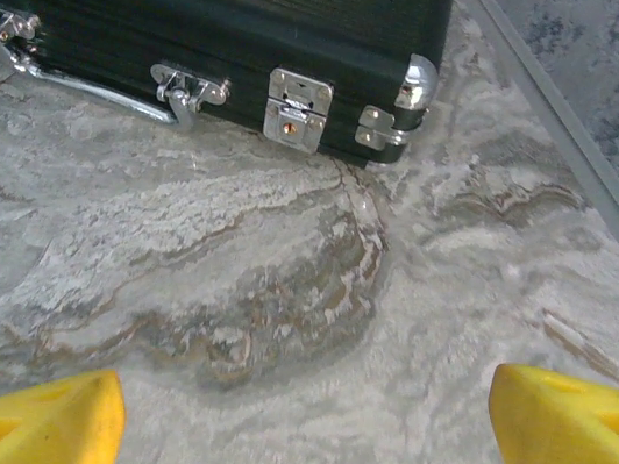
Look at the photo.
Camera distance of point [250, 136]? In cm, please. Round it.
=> 24 cm.
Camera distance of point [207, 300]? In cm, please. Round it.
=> 19 cm.
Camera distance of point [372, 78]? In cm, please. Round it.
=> 18 cm.
